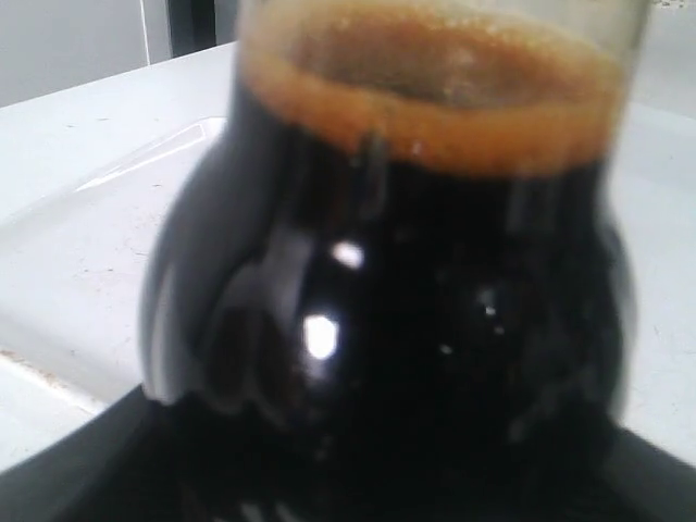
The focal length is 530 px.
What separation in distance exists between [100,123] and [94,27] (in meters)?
0.18

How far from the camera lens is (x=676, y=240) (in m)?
0.38

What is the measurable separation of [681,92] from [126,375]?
0.69 m

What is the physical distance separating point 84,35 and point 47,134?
0.20 meters

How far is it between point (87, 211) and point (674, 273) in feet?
1.27

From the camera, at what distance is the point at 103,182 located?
38.4cm

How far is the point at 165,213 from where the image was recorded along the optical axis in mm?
352

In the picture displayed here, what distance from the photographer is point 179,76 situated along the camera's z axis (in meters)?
0.56

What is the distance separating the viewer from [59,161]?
39.4cm

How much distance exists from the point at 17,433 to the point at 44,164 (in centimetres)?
22.6

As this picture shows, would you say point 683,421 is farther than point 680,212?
No

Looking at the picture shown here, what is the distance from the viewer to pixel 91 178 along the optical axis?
380mm

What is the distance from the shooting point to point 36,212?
1.136 ft

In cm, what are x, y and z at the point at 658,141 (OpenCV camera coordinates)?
(30.0, -9.1, 52.0)

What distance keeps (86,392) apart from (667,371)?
28.7 centimetres

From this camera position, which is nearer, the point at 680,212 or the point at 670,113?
the point at 680,212

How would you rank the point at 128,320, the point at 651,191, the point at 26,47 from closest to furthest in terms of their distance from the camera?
the point at 128,320, the point at 651,191, the point at 26,47

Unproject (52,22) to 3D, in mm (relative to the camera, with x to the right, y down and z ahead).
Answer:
(-294, -215, 542)

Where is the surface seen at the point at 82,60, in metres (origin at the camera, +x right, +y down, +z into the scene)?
(-0.283, -0.189, 0.580)

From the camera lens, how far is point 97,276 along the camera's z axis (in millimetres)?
307

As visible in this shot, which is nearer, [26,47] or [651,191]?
[651,191]

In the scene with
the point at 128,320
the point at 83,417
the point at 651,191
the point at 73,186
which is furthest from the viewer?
the point at 651,191

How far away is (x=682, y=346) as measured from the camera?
29.8 centimetres
